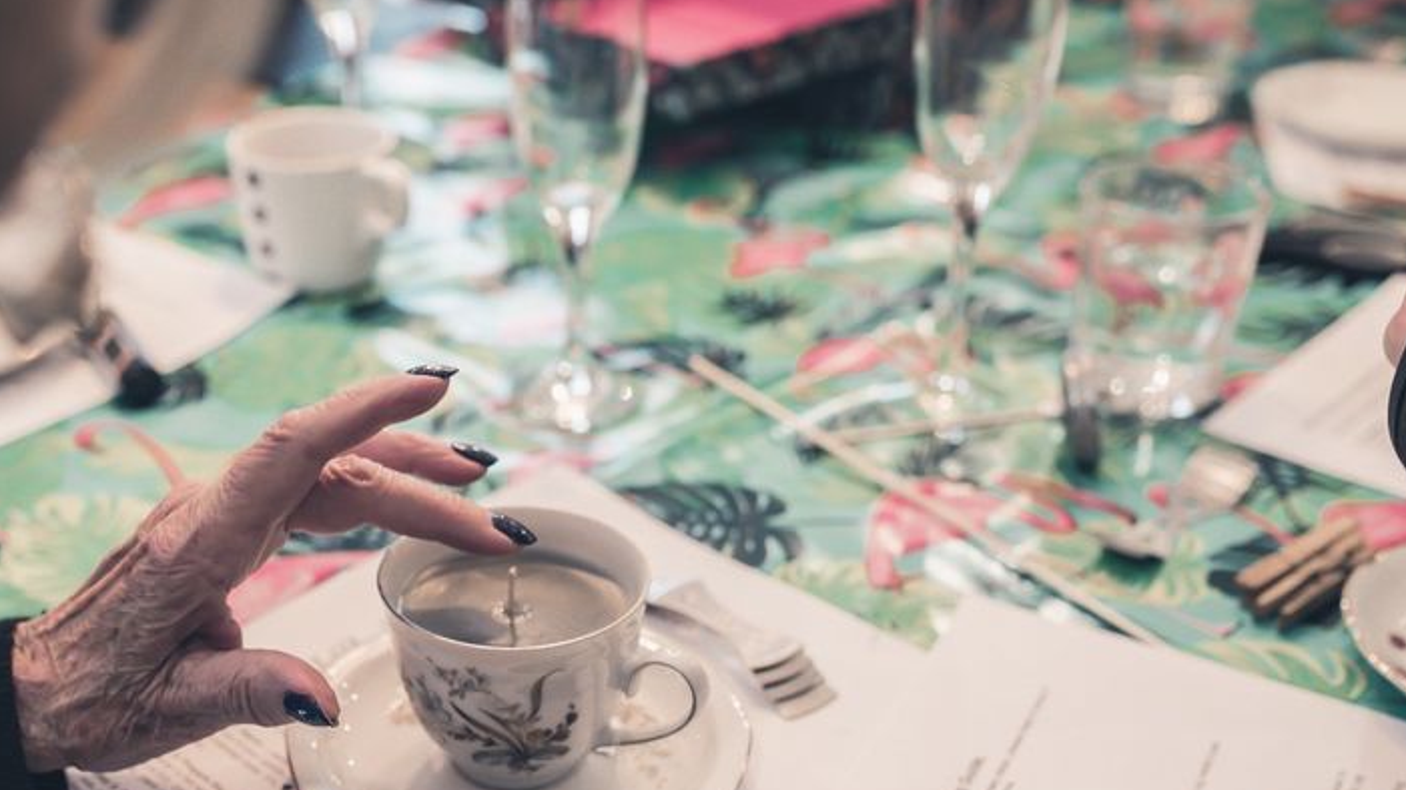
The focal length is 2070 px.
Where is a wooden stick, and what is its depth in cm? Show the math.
Location: (921, 502)
Endpoints: (688, 361), (1162, 642)
Span in the image = sqrt((1162 - 688)^2 + (642 - 361)^2) = 551 px
True span ≈ 20.7 cm
Distance from the camera = focal length * true span / span in the image = 2070 * 20.7 / 551 = 77.8 cm
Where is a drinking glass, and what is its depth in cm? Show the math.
Location: (1160, 283)
Endpoints: (1126, 416), (1192, 165)
Span in the image = sqrt((1192 - 1126)^2 + (416 - 165)^2) = 260 px
True span ≈ 10.3 cm
Distance from the camera = focal length * true span / span in the image = 2070 * 10.3 / 260 = 82.0 cm
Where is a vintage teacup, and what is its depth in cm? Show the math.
Location: (534, 650)
Endpoints: (382, 598), (707, 694)
Span in the image = sqrt((707 - 382)^2 + (694 - 598)^2) = 339 px
True span ≈ 10.2 cm
Distance from the camera = focal length * true span / span in the image = 2070 * 10.2 / 339 = 62.3 cm
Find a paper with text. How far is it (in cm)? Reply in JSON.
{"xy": [15, 404], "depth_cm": 84.7}
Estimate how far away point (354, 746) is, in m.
0.642
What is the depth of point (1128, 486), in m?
0.773
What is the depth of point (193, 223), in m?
1.010
